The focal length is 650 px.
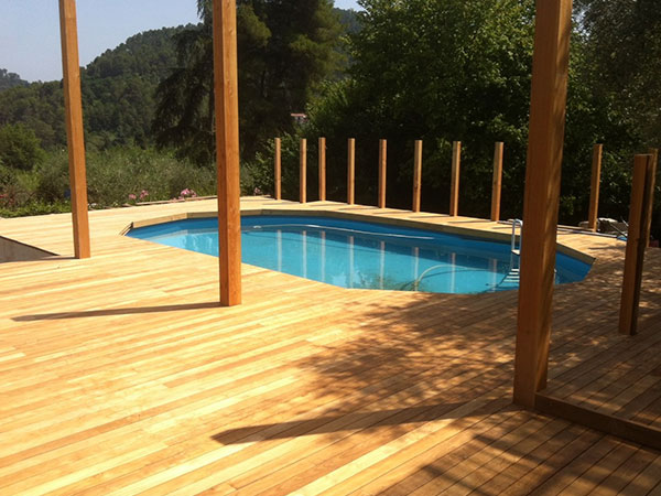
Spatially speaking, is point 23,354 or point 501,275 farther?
point 501,275

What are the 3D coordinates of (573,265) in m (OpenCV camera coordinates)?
(2.85, 0.20, 7.70)

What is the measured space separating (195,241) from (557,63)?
313 inches

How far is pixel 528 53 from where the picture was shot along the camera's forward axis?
16062 mm

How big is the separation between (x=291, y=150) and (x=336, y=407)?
14.0 m

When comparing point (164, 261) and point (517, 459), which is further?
point (164, 261)

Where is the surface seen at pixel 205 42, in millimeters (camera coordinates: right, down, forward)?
(-4558, -7490, 23875)

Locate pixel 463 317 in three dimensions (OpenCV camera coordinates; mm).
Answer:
(945, 498, 4664)

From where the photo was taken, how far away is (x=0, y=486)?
2.48 metres

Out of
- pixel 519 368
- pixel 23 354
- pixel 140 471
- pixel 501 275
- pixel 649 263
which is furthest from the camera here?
pixel 501 275

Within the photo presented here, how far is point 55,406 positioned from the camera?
3.22m

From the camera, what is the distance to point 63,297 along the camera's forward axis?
5.32 meters

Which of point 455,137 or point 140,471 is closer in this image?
point 140,471

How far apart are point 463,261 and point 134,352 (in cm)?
554

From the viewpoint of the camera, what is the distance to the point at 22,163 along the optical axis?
29859 mm

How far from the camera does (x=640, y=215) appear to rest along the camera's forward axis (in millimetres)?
4023

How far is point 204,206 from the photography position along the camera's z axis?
11.7 m

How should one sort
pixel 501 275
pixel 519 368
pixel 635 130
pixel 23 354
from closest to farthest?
pixel 519 368, pixel 23 354, pixel 501 275, pixel 635 130

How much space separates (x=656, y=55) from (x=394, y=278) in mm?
5191

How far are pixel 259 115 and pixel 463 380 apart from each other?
2109 cm

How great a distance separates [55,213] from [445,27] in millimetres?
10336

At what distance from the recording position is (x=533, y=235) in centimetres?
306

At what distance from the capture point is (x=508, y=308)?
496 centimetres
